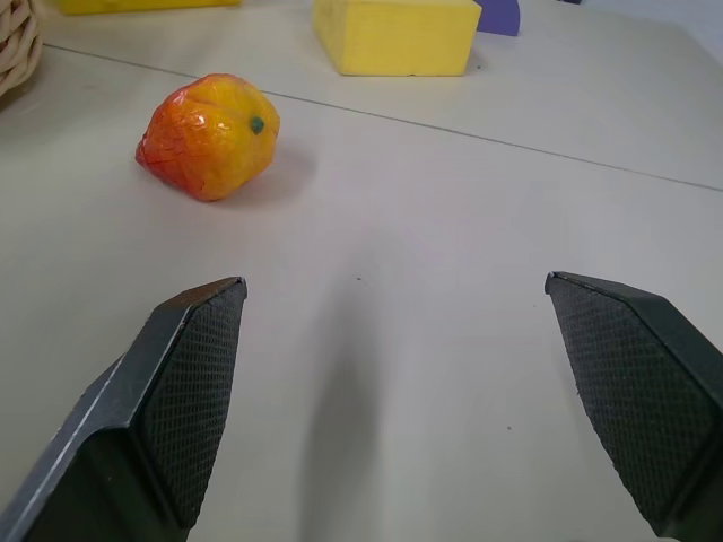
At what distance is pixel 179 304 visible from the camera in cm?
7.5

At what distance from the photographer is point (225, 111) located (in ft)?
0.61

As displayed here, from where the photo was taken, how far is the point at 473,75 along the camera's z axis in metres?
0.37

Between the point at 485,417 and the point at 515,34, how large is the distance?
43.5 cm

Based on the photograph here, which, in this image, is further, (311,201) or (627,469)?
(311,201)

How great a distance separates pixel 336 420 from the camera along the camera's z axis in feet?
0.47

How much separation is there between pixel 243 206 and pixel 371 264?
0.07 metres

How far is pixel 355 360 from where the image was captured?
6.32 inches

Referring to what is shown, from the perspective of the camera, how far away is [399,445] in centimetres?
14.1

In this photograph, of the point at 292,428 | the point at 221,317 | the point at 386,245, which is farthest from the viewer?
the point at 386,245

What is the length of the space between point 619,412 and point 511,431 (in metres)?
0.08

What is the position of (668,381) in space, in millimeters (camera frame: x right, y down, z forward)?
(45, 16, 63)

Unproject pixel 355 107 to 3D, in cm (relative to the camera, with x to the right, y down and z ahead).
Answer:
(0.0, -10.8, 29.6)

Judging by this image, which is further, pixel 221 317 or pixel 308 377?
pixel 308 377

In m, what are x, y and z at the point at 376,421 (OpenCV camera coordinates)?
(0.007, 0.049, 0.145)

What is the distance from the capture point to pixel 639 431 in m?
0.07

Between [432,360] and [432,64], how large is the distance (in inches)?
10.25

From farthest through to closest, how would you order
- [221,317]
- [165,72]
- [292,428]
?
[165,72], [292,428], [221,317]

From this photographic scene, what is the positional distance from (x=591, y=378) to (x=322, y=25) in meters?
0.35

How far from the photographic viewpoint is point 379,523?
0.12 m

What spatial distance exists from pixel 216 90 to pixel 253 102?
0.056 ft

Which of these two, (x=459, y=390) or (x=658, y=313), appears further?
(x=459, y=390)

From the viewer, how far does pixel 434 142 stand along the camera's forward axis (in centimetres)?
28.5
